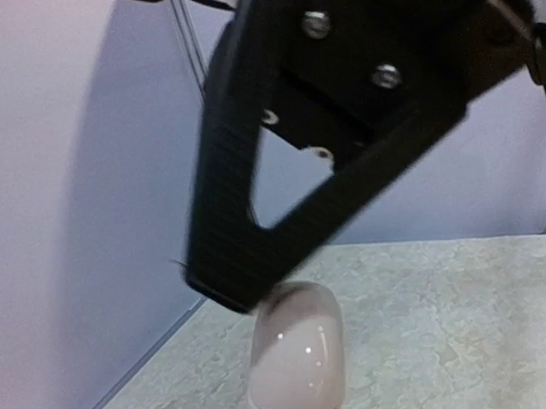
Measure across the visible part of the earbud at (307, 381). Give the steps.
True size ≈ 2.0 cm
Edge pixels: (250, 381), (344, 381)
Apparent size = 344 − 250 = 94 px
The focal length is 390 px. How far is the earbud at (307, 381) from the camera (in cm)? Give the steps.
Depth = focal length × true size / apparent size = 390 × 2.0 / 94 = 8.3 cm
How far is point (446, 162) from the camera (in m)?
0.748
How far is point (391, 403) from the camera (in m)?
0.445
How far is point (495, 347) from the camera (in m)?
0.465
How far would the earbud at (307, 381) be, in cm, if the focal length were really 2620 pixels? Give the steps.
Depth = focal length × true size / apparent size = 2620 × 2.0 / 94 = 55.7 cm
